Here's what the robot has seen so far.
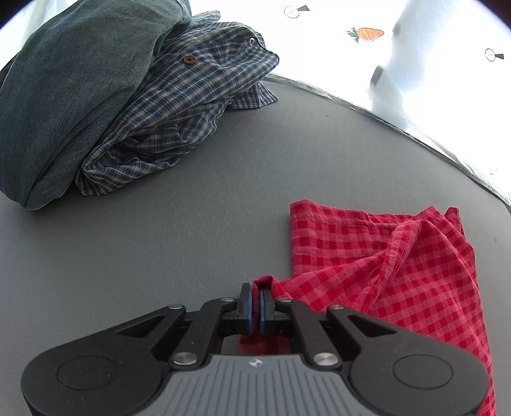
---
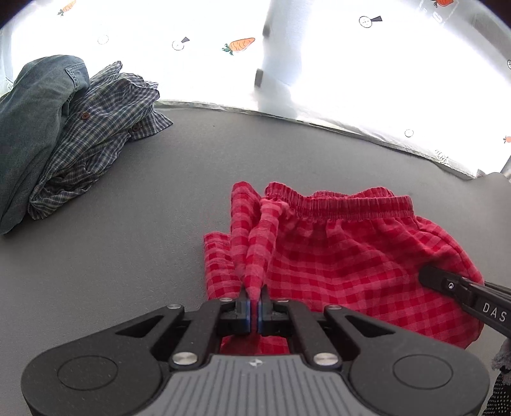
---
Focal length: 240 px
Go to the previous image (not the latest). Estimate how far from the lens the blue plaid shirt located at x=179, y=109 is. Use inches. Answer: 7.2 inches
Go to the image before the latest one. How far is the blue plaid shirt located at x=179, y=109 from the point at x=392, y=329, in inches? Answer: 8.5 inches
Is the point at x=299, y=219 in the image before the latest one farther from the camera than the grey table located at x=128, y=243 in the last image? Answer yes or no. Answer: No
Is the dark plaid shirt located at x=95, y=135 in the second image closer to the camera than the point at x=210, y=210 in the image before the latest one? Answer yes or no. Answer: No
